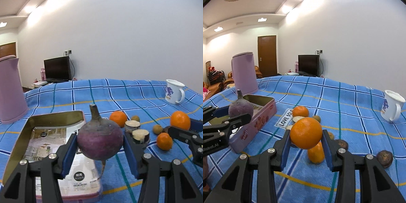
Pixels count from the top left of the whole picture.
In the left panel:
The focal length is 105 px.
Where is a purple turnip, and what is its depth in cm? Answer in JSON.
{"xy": [100, 140], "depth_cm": 9.4}
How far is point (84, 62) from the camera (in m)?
1.63
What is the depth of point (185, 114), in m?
0.13
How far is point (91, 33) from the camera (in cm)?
132.6
